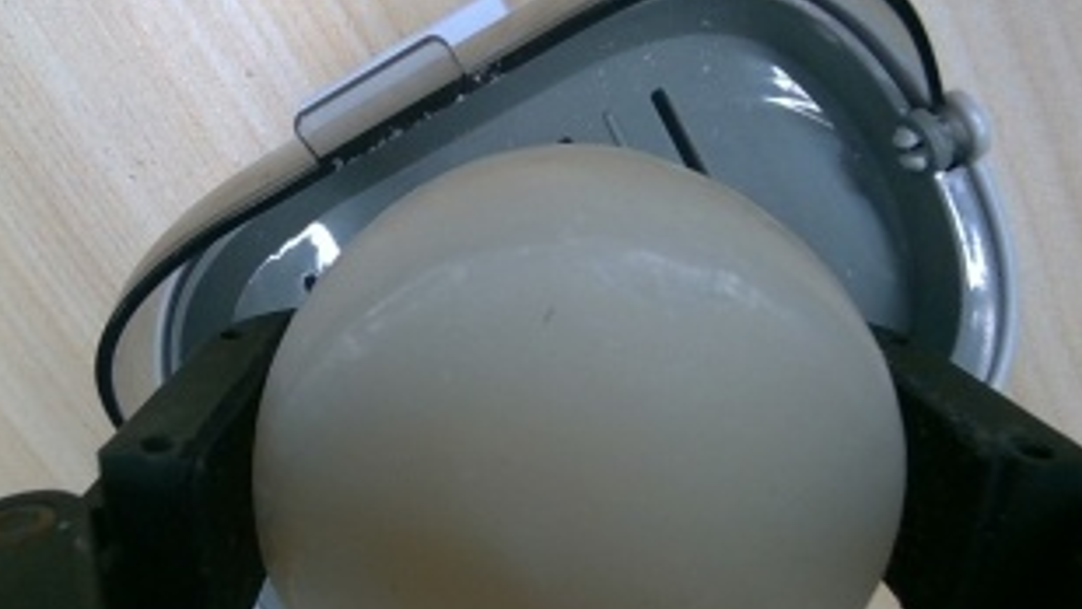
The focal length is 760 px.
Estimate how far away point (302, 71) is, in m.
0.15
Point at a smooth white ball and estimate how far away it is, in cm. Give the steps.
Pixel: (583, 446)
Edges: (257, 441), (901, 441)
Span in the image = 901 - 257 = 644 px
True span: about 6.3 cm
Depth = focal length * true span / span in the image = 760 * 6.3 / 644 = 7.4 cm
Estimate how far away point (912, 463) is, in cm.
7.9
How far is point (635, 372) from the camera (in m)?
0.07
